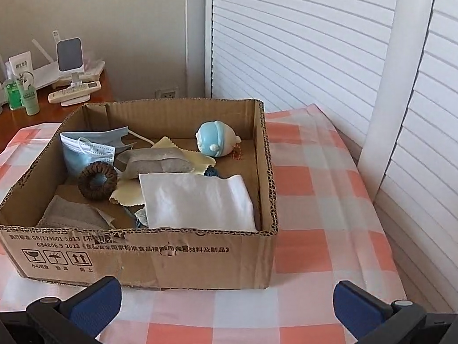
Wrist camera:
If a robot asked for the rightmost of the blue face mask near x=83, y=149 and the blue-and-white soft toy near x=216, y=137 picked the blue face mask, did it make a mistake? yes
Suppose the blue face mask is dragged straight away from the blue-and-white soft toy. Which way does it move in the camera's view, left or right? left
